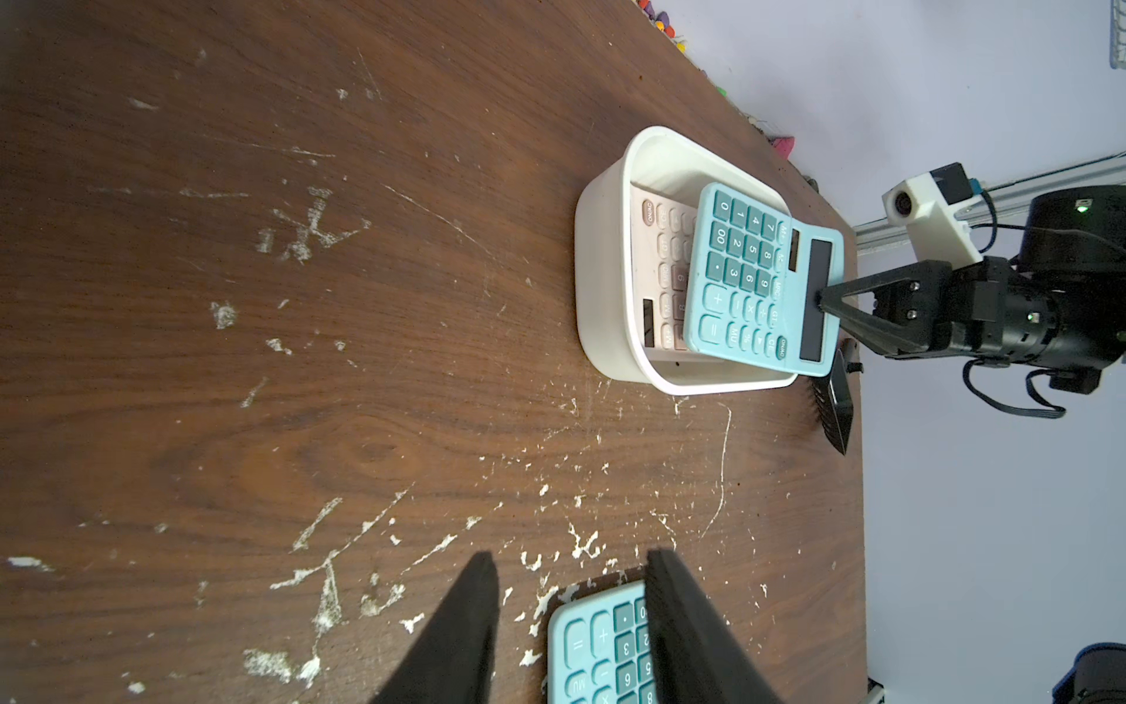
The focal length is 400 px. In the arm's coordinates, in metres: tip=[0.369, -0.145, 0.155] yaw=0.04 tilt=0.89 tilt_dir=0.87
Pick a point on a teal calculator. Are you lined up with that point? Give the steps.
Teal calculator: at (764, 260)
Going straight down, the gripper lands at: (567, 570)
Error right in the image ~ 0.241 m
Error up in the image ~ 0.142 m
Image right, in the arm's axes = (cos(yaw), sin(yaw)) = (cos(0.04), sin(0.04)) = (0.999, 0.040)
Image up, in the arm's axes = (-sin(yaw), cos(yaw)) = (-0.040, 0.999)
Move = error right * image right + error up * image up = 0.241 * (0.999, 0.040) + 0.142 * (-0.040, 0.999) = (0.235, 0.151) m
New position = tip + move = (0.369, -0.145) + (0.235, 0.151) = (0.604, 0.006) m
Distance to move = sqrt(0.235**2 + 0.151**2) = 0.279 m
Lined up (within 0.02 m)? 0.279 >= 0.02, so no
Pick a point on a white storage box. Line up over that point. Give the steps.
White storage box: at (666, 165)
Going straight down, the gripper lands at: (567, 570)
Error right in the image ~ 0.160 m
Error up in the image ~ 0.200 m
Image right, in the arm's axes = (cos(yaw), sin(yaw)) = (cos(0.04), sin(0.04)) = (0.999, 0.040)
Image up, in the arm's axes = (-sin(yaw), cos(yaw)) = (-0.040, 0.999)
Move = error right * image right + error up * image up = 0.160 * (0.999, 0.040) + 0.200 * (-0.040, 0.999) = (0.152, 0.206) m
New position = tip + move = (0.369, -0.145) + (0.152, 0.206) = (0.521, 0.061) m
Distance to move = sqrt(0.152**2 + 0.206**2) = 0.256 m
Lined up to begin with (within 0.02 m)? 0.256 >= 0.02, so no
